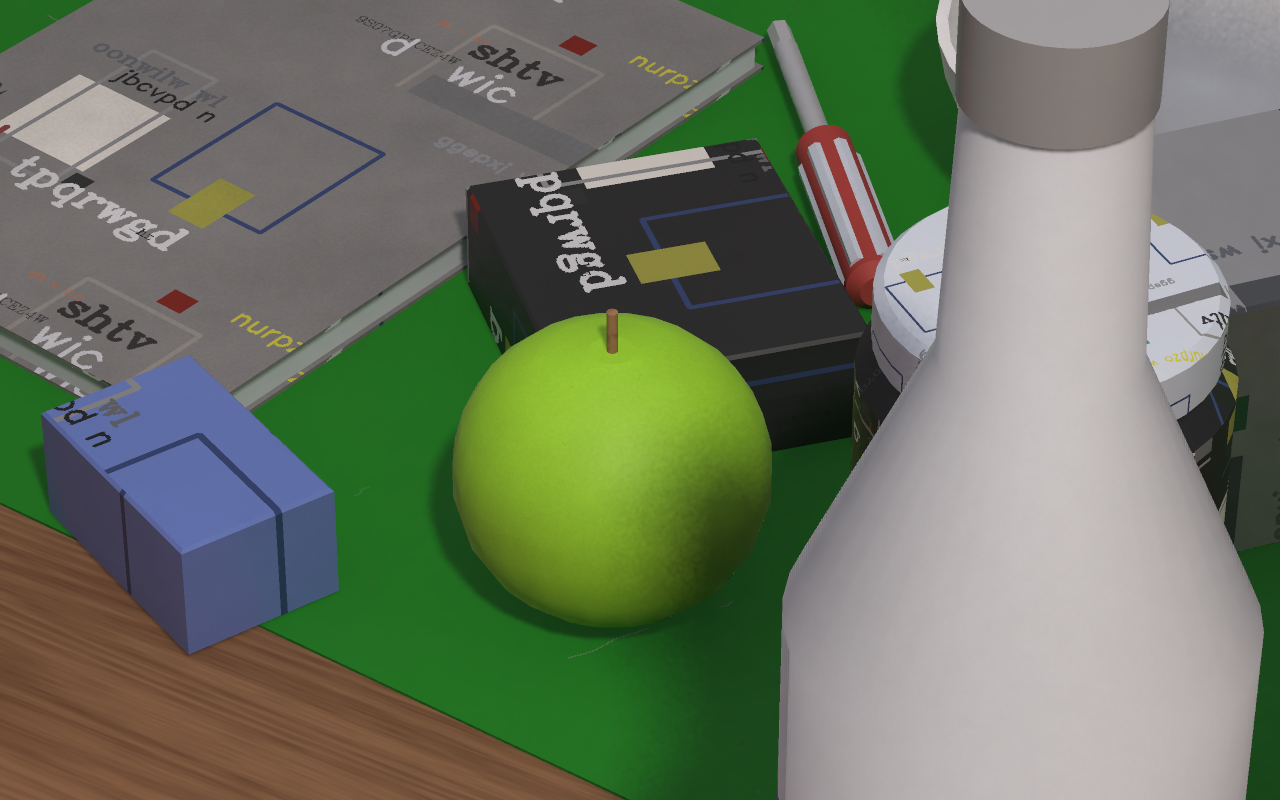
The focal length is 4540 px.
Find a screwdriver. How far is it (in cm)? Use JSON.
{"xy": [834, 180], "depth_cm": 112.3}
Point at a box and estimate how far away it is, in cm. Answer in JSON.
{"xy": [190, 503], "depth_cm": 99.4}
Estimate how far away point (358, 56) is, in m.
1.177
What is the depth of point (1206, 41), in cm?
117.0
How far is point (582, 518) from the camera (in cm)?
96.6
